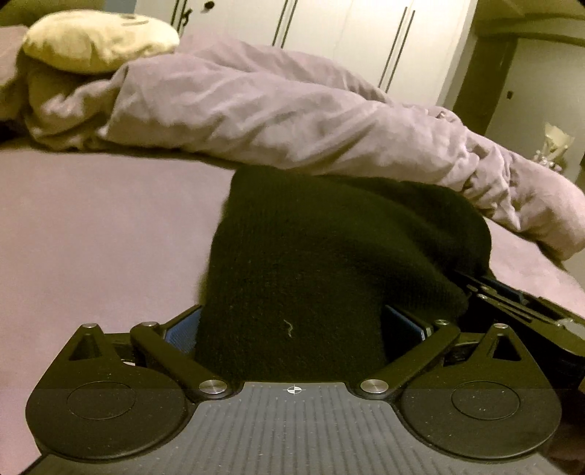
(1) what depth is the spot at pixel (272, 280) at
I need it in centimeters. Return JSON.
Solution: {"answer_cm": 12.7}
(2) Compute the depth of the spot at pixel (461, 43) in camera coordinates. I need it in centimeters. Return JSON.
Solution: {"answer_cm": 135.5}
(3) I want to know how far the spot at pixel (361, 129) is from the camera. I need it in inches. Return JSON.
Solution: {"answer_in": 14.6}
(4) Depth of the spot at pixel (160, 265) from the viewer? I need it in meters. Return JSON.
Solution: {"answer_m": 0.185}
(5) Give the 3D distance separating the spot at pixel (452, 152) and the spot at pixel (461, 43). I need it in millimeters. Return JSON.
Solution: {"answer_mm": 1903}
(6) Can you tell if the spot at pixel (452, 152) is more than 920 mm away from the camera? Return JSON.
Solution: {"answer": false}
